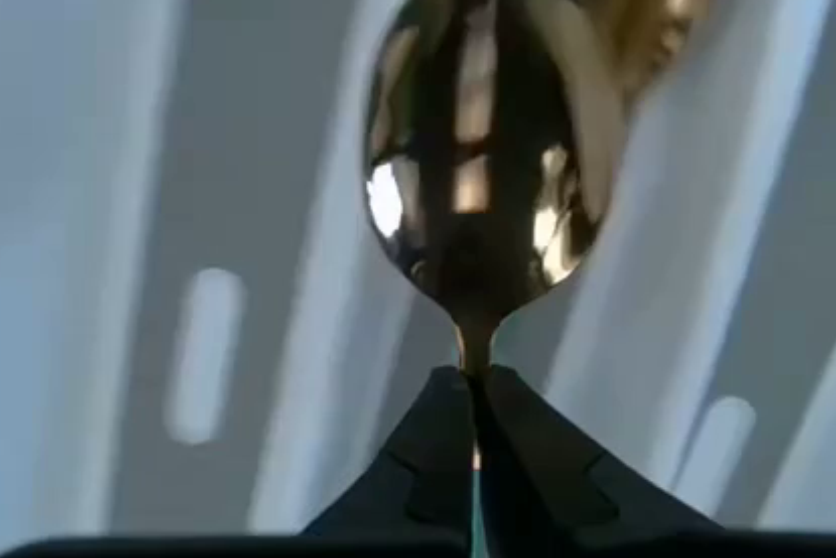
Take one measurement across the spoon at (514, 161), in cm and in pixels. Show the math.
Actual size ≈ 4.0 cm
Endpoints: (368, 109), (609, 195)
Size in pixels = √((609 - 368)² + (195 - 109)²) = 256 px
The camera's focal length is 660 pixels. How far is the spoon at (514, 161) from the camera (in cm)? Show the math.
Depth = focal length × actual size / size in pixels = 660 × 4.0 / 256 = 10.3 cm
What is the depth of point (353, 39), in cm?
13.1
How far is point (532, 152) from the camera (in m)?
0.10
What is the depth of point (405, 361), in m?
0.15
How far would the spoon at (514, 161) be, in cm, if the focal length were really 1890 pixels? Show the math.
Depth = focal length × actual size / size in pixels = 1890 × 4.0 / 256 = 29.5 cm
